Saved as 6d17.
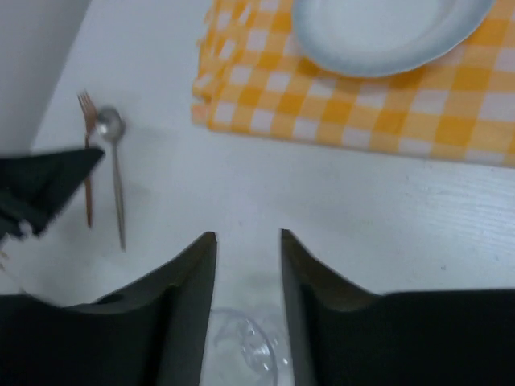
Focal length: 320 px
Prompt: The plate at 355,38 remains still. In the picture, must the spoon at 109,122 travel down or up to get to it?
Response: up

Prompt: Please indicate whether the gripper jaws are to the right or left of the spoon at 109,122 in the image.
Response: right

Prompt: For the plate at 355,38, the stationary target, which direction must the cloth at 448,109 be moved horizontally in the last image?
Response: left

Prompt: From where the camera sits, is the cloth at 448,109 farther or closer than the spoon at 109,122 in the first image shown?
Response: closer

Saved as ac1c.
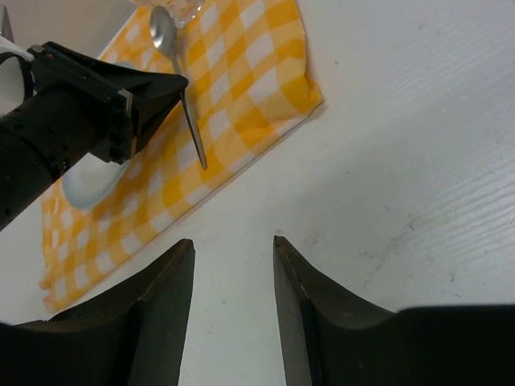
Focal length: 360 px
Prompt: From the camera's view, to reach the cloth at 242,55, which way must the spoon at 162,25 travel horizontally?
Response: right

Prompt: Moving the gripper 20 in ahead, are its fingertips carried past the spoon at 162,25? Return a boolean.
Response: true

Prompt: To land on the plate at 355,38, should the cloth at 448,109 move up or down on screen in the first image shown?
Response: up

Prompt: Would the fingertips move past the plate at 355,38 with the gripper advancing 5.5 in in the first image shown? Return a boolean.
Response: false

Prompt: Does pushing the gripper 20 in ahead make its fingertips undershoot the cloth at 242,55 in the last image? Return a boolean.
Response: false

